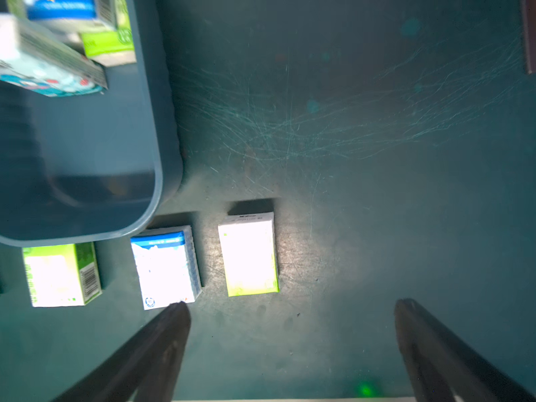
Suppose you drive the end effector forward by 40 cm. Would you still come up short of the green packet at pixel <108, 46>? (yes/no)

no

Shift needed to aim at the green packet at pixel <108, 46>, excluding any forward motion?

Go 16.0 cm left and 10.5 cm up.

